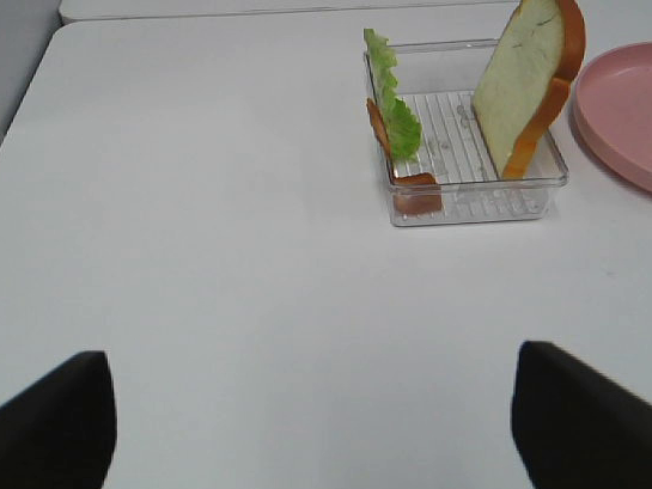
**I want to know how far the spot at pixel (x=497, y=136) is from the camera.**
I'd say 50.6 cm.

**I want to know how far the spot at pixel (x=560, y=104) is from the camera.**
I'd say 44.4 cm.

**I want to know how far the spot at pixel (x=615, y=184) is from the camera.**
I'd say 50.3 cm.

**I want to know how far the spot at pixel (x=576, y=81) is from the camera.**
I'd say 55.1 cm.

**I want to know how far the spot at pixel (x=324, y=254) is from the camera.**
I'd say 45.5 cm.

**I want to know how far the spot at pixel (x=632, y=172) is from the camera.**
I'd say 48.7 cm.

